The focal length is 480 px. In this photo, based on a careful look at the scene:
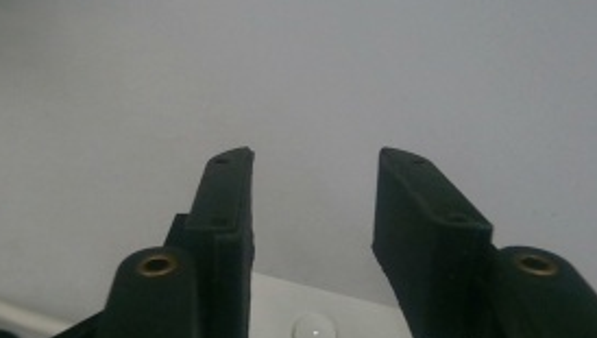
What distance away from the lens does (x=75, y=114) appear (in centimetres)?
25.1

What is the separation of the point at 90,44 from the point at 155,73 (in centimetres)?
5.1

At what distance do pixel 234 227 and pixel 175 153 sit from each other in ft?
0.57

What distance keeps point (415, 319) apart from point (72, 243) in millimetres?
172

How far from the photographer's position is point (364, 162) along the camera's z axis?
0.25 m

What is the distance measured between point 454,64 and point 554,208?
0.351ft

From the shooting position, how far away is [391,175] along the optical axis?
0.315ft

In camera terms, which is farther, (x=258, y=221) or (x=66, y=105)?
(x=66, y=105)

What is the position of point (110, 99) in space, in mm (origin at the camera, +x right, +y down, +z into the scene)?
(-107, -40, 260)

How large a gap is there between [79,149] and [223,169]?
170 mm

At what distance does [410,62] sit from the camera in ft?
0.98

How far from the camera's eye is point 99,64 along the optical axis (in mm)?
276

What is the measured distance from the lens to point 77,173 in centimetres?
22.9

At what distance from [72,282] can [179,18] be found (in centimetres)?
18.6

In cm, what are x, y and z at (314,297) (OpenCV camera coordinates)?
(0.5, 4.6, 17.1)

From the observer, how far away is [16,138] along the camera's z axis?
23.8 cm

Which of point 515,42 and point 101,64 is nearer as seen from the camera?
point 101,64

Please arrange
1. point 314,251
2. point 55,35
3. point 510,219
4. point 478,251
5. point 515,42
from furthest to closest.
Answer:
1. point 515,42
2. point 55,35
3. point 510,219
4. point 314,251
5. point 478,251

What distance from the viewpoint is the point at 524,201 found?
0.24 meters

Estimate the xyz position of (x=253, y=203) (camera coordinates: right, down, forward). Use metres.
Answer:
(-0.022, 0.017, 0.228)

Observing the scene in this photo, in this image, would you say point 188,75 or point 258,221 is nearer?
point 258,221

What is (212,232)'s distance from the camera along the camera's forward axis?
7.5 cm

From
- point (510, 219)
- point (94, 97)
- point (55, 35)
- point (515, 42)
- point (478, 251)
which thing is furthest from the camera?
point (515, 42)
